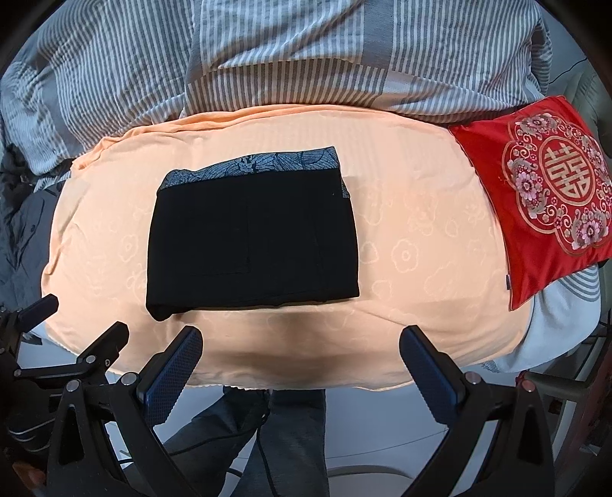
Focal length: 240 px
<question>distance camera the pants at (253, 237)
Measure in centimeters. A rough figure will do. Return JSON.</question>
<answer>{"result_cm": 28}</answer>
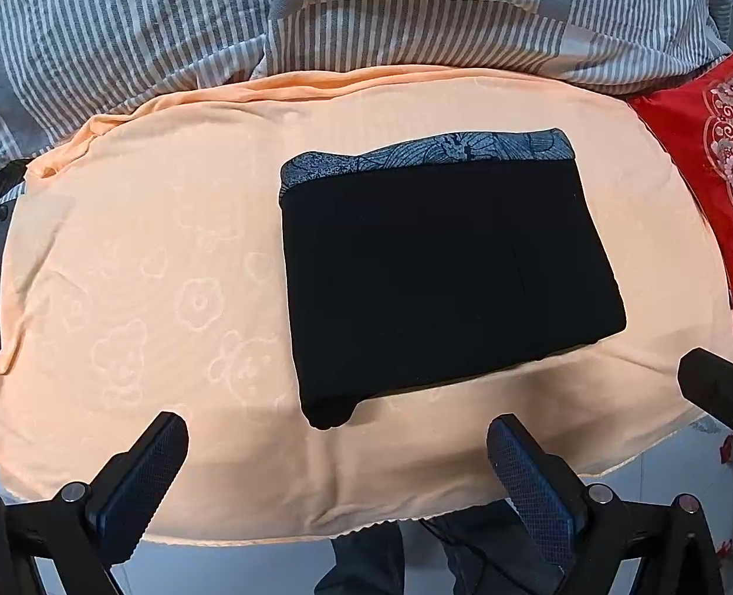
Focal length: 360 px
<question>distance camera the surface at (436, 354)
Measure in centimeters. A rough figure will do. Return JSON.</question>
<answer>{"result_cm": 24}</answer>
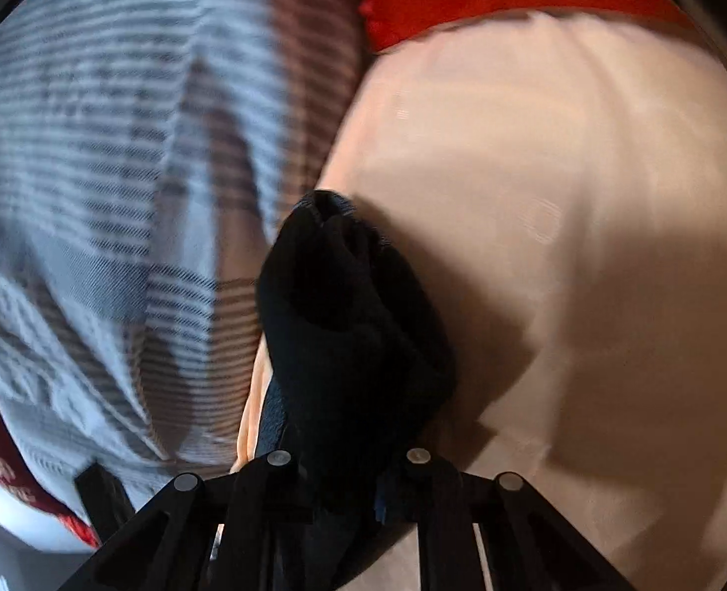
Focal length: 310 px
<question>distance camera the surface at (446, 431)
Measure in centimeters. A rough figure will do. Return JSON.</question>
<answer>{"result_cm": 11}</answer>
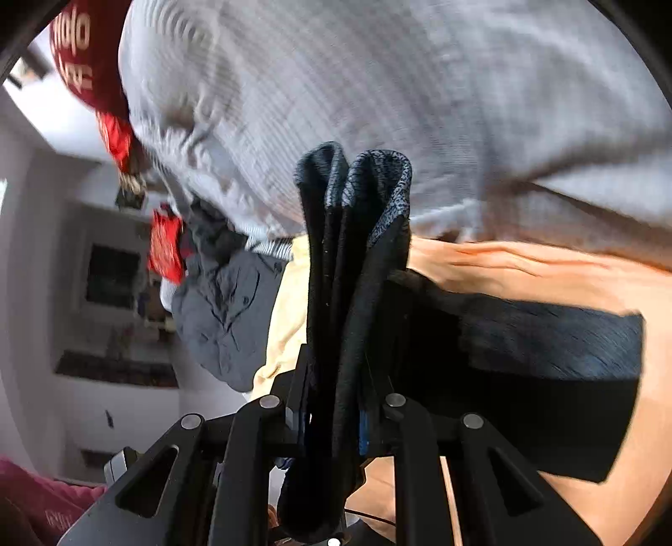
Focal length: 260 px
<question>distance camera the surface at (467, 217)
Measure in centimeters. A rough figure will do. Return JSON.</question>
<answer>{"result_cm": 24}</answer>
